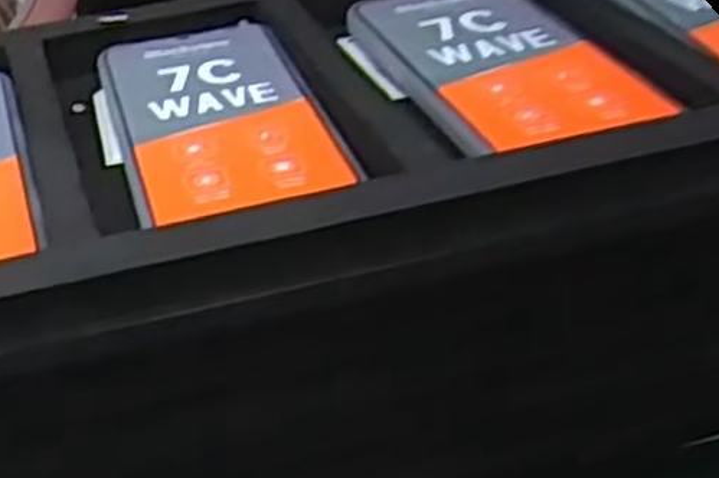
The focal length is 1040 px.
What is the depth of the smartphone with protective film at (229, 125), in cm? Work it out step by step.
Edges: (135, 207), (353, 160)
Real size ≈ 8.7 cm
Size in pixels = √((353 - 135)² + (207 - 160)²) = 223 px
Depth = focal length × real size / size in pixels = 1040 × 8.7 / 223 = 40.6 cm
